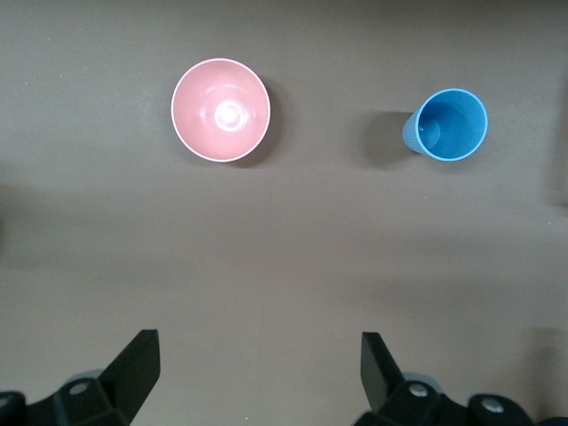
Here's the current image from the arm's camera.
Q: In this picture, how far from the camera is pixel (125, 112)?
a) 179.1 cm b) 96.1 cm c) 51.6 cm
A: c
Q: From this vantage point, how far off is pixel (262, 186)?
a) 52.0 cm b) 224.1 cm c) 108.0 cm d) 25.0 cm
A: a
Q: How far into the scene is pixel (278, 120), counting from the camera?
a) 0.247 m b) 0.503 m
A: b
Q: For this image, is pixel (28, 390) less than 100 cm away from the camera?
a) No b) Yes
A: b
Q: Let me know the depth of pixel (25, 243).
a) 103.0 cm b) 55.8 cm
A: b
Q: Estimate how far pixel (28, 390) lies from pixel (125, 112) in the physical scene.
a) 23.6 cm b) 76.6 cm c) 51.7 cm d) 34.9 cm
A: c
